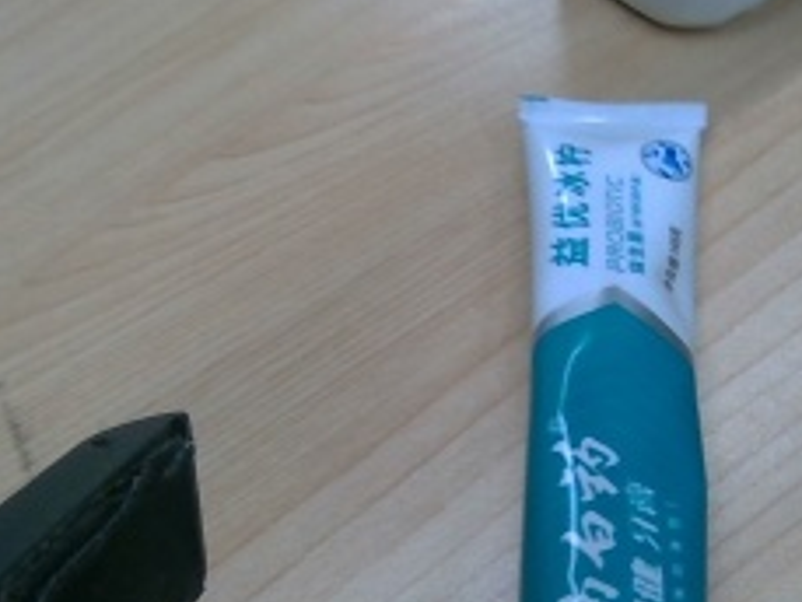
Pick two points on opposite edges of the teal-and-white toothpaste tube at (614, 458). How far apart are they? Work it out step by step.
Actual size: about 3.4 cm
Opposite edges: (527, 458), (702, 458)
Apparent size = 702 - 527 = 175 px
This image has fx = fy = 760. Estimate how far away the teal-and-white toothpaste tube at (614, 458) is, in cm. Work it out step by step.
Depth = focal length * actual size / apparent size = 760 * 3.4 / 175 = 14.8 cm
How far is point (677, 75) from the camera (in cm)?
20.3
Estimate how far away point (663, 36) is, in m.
0.209
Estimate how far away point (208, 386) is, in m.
0.187
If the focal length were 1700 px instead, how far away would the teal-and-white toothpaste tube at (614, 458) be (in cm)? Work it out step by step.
Depth = focal length * actual size / apparent size = 1700 * 3.4 / 175 = 33.0 cm
